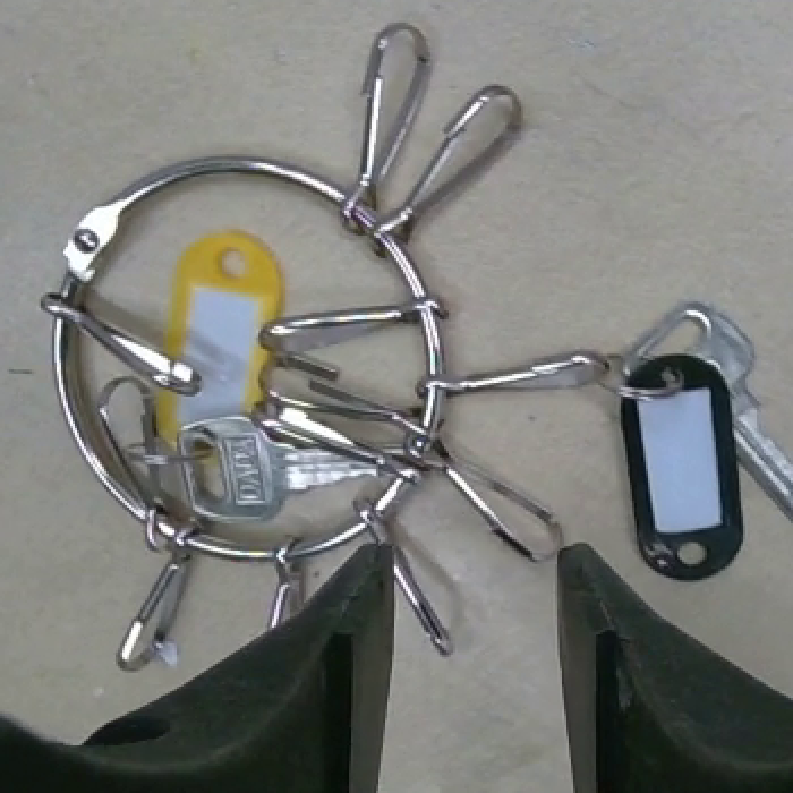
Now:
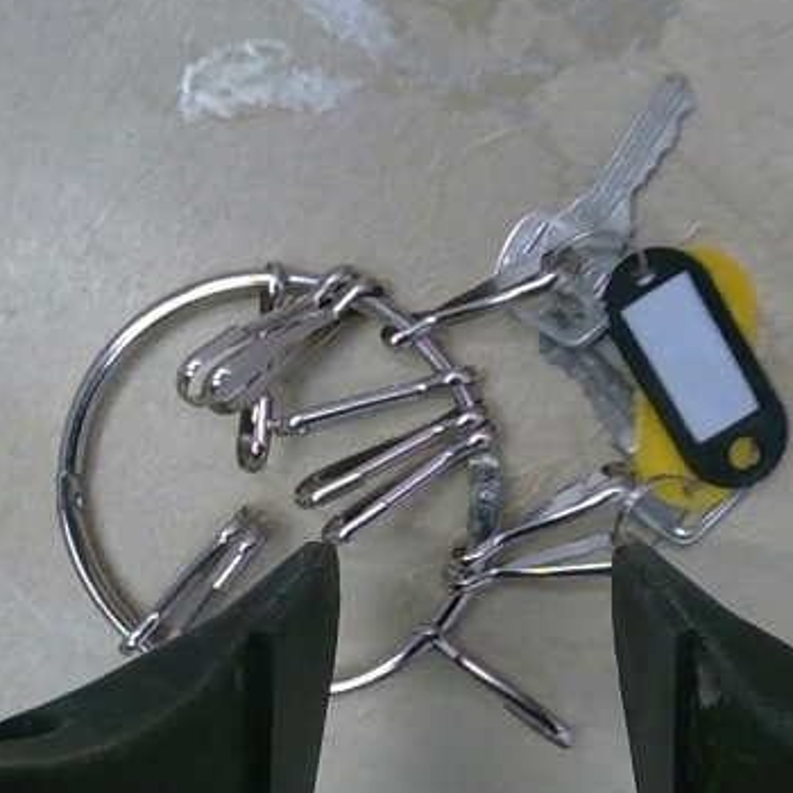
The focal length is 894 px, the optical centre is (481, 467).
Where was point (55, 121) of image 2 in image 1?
out of view
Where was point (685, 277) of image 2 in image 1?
moved
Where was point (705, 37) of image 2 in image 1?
out of view
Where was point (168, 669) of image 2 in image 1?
on the gripper
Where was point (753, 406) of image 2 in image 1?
moved
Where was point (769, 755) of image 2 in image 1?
on the gripper
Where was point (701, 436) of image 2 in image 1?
moved
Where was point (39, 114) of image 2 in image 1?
out of view
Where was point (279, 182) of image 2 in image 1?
out of view
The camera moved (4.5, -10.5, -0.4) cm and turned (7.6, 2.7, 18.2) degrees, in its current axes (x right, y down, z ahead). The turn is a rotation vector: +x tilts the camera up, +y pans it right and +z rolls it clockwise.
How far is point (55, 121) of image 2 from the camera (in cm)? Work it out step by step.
Match in image 1: out of view, so can't triangulate
Estimated depth ≈ 16.4 cm
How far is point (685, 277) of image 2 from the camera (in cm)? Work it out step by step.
Match in image 1: it moved, so can't triangulate
Estimated depth ≈ 16.7 cm
